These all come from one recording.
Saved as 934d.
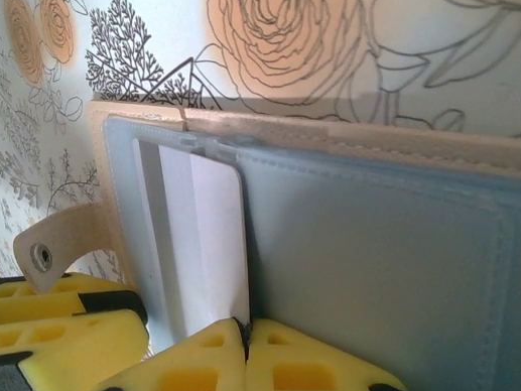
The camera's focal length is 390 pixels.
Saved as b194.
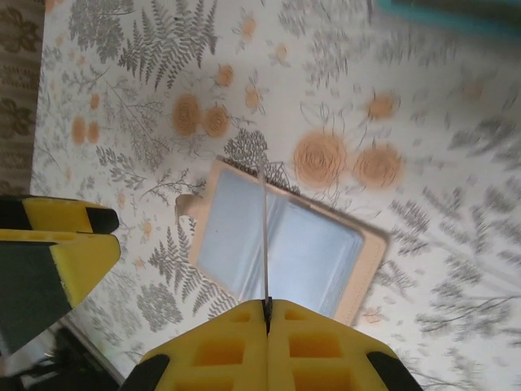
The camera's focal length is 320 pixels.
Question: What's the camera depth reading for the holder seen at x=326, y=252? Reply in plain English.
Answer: About 22.0cm.

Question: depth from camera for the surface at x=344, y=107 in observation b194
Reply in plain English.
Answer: Approximately 21.5cm.

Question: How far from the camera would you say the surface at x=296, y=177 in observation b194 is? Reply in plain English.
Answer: About 23.8cm.

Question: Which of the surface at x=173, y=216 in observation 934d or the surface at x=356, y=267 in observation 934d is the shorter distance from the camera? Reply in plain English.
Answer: The surface at x=356, y=267 in observation 934d is in front.

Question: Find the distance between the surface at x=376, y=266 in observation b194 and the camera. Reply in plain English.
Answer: Approximately 20.4cm.

